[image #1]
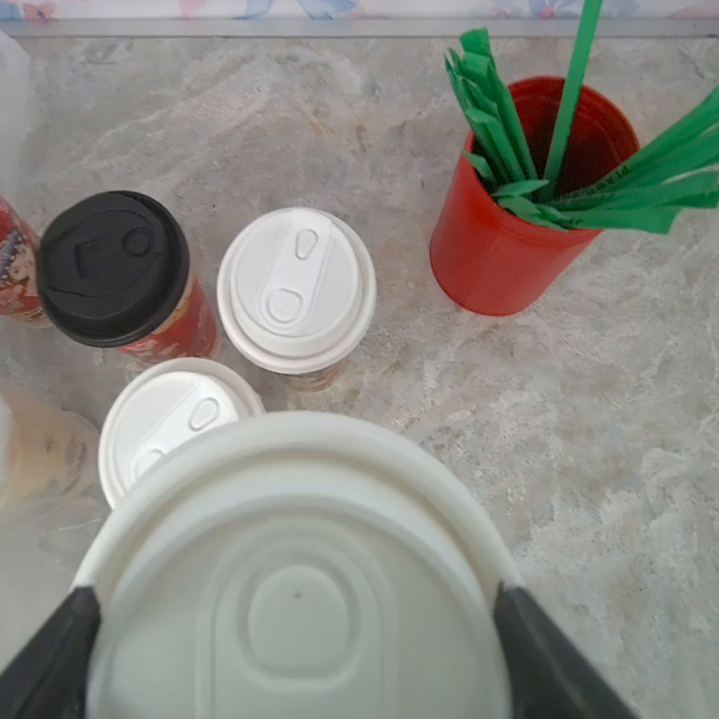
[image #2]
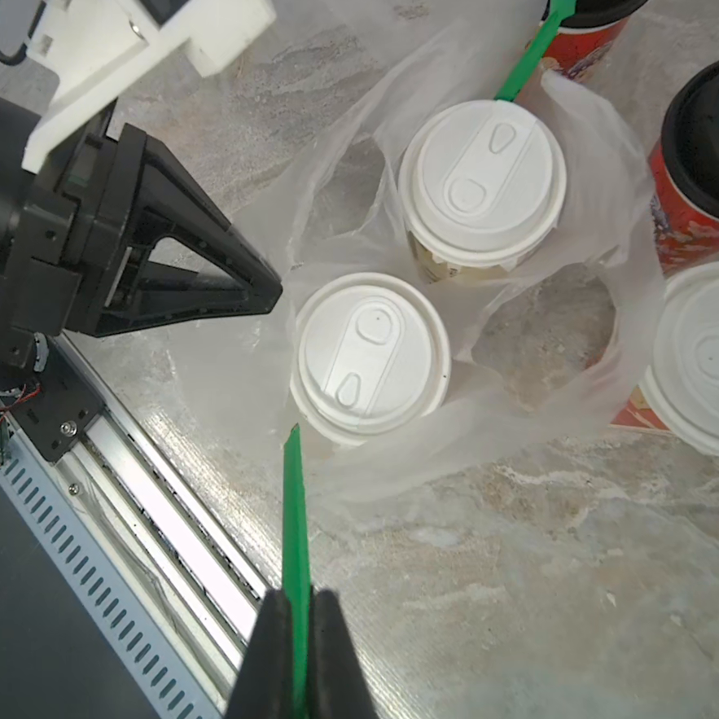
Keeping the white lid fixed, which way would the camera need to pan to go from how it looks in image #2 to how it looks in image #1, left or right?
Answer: right
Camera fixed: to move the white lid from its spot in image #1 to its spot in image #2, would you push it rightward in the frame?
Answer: yes
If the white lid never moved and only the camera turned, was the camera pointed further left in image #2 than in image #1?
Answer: yes
